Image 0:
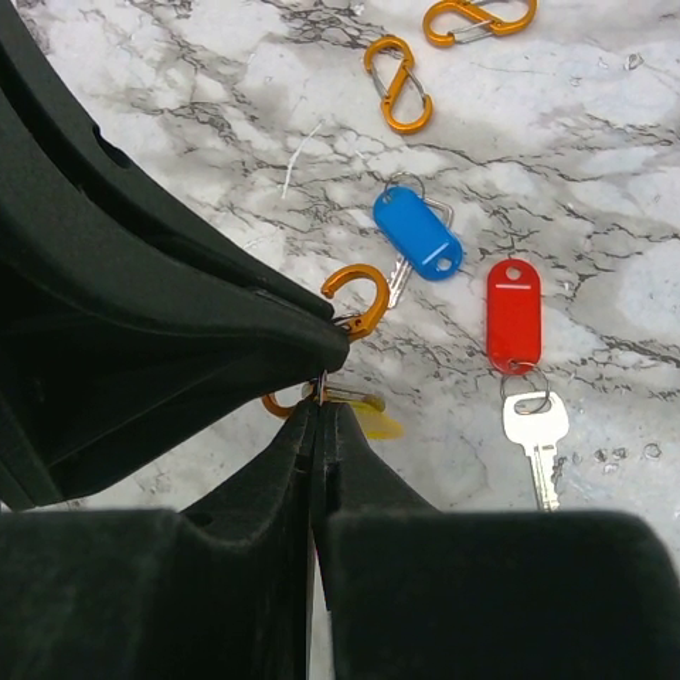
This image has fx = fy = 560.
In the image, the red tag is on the right.
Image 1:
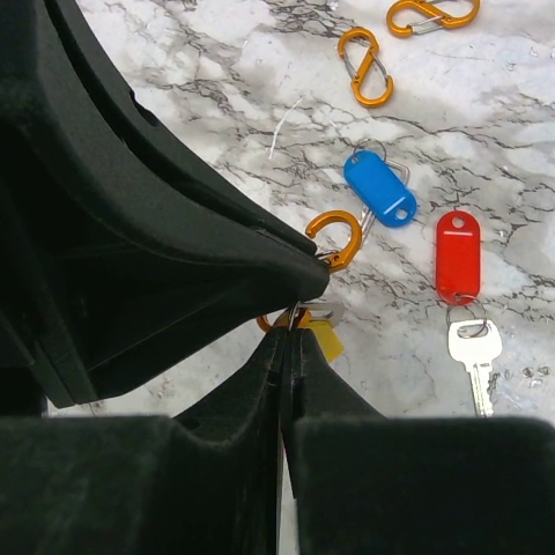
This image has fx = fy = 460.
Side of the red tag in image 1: right.
